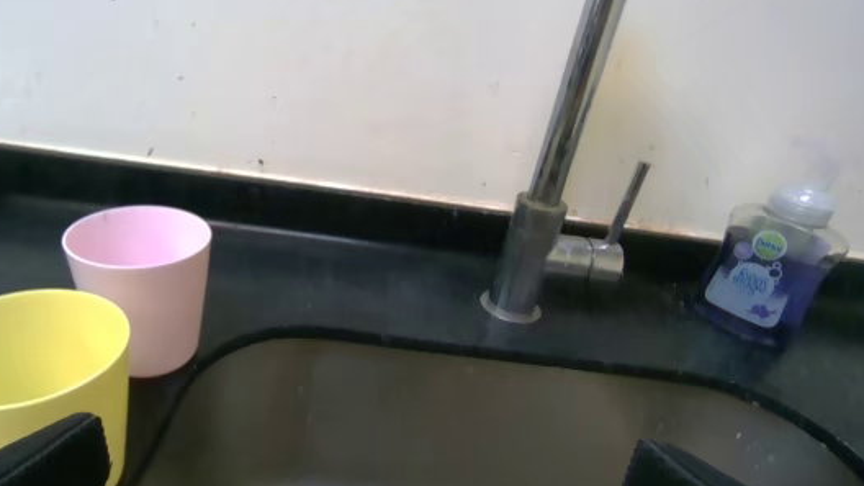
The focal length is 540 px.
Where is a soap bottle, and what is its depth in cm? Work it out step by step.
Pixel: (781, 247)
Edge pixels: (727, 329), (817, 188)
Apparent span = sqrt((817 - 727)**2 + (329 - 188)**2) = 167 px
Actual span ~ 11.0 cm
Depth = focal length * actual span / apparent span = 540 * 11.0 / 167 = 35.6 cm
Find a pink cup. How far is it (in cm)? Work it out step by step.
Pixel: (133, 246)
Edge pixels: (136, 207), (136, 375)
Apparent span = 375 - 207 = 168 px
Actual span ~ 9.3 cm
Depth = focal length * actual span / apparent span = 540 * 9.3 / 168 = 29.9 cm
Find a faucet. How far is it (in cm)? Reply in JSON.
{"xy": [540, 252], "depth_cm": 35.3}
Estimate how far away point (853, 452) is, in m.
0.299
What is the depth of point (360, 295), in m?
0.378
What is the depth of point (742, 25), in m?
0.378
